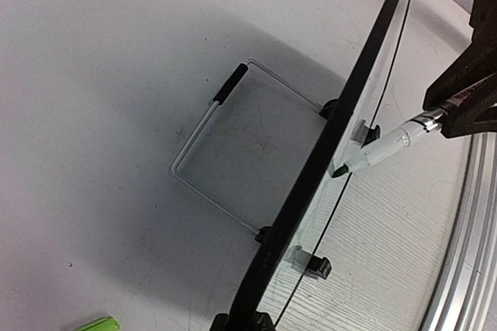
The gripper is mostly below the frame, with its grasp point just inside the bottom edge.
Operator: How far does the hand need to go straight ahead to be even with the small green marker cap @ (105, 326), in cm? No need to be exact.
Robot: It's 9 centimetres.
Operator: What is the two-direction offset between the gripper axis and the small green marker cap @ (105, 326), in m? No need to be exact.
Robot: The gripper should go 0.12 metres left and 0.14 metres down.
